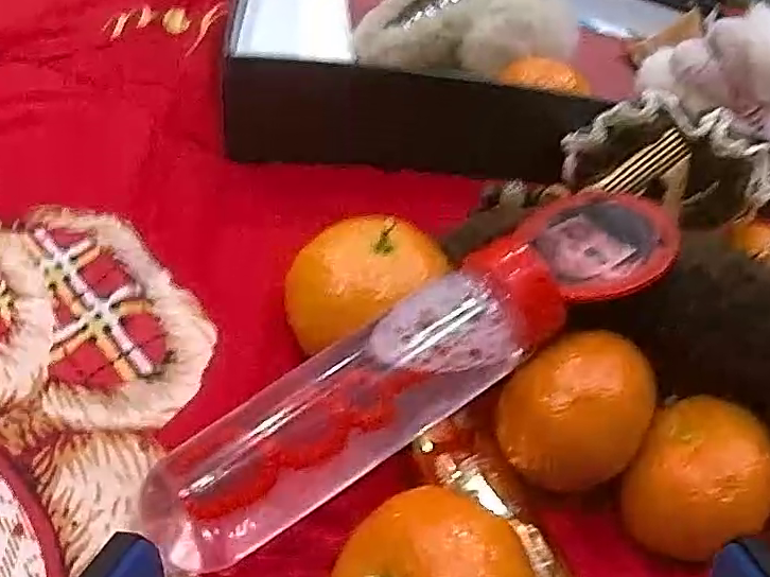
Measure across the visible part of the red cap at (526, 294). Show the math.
Physical size ≈ 2.3 cm
Endpoints: (489, 243), (554, 334)
Apparent size = √((554 - 489)² + (334 - 243)²) = 112 px
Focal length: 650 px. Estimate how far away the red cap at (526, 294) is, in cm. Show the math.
Depth = focal length × physical size / apparent size = 650 × 2.3 / 112 = 13.3 cm
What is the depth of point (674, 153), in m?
0.18
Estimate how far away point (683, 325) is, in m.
0.14
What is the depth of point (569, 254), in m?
0.14
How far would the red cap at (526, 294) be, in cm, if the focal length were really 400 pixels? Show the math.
Depth = focal length × physical size / apparent size = 400 × 2.3 / 112 = 8.2 cm
